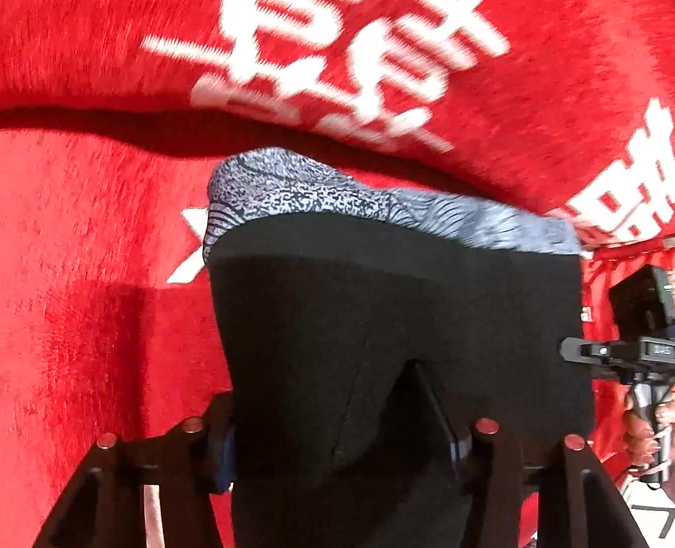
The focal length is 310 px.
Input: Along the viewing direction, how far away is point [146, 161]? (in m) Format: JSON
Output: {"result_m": 0.177}
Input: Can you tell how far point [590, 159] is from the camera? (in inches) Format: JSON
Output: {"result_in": 8.0}
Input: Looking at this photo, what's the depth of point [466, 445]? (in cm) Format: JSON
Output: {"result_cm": 7.0}
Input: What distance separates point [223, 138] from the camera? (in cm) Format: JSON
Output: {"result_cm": 19.1}
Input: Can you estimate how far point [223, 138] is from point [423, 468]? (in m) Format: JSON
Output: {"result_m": 0.226}
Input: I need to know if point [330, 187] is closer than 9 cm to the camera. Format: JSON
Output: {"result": false}
